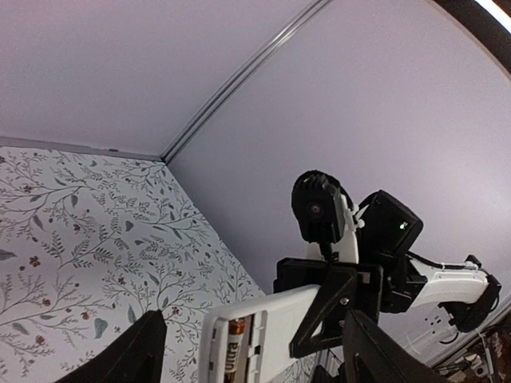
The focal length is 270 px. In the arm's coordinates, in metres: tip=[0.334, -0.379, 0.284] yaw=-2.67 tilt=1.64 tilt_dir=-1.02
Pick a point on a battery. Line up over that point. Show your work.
Battery: at (236, 325)
Going straight down, the gripper lands at: (199, 360)
Offset right in the picture ~ 0.005 m
Offset up in the picture ~ 0.013 m
Picture right, in the arm's axes = (cos(yaw), sin(yaw)) = (cos(-2.67), sin(-2.67)) = (-0.891, -0.454)
Picture up, in the arm's axes = (-sin(yaw), cos(yaw)) = (0.454, -0.891)
Move = offset right * picture right + offset up * picture up = 0.005 * (-0.891, -0.454) + 0.013 * (0.454, -0.891) = (0.001, -0.014) m
Goal = tip + move = (0.334, -0.379) + (0.001, -0.014) = (0.335, -0.393) m
Length of the move = sqrt(0.001**2 + (-0.014)**2) = 0.014 m
Lined up to begin with (within 0.02 m)? 0.014 < 0.02, so yes
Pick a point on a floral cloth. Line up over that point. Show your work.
Floral cloth: at (105, 241)
Going straight down, the gripper lands at: (199, 360)
Offset right in the picture ~ -0.080 m
Offset up in the picture ~ 0.286 m
Picture right, in the arm's axes = (cos(yaw), sin(yaw)) = (cos(-2.67), sin(-2.67)) = (-0.891, -0.454)
Picture up, in the arm's axes = (-sin(yaw), cos(yaw)) = (0.454, -0.891)
Move = offset right * picture right + offset up * picture up = -0.080 * (-0.891, -0.454) + 0.286 * (0.454, -0.891) = (0.201, -0.219) m
Goal = tip + move = (0.334, -0.379) + (0.201, -0.219) = (0.535, -0.598) m
Length of the move = sqrt(0.201**2 + (-0.219)**2) = 0.297 m
Lined up to begin with (within 0.02 m)? 0.297 >= 0.02, so no
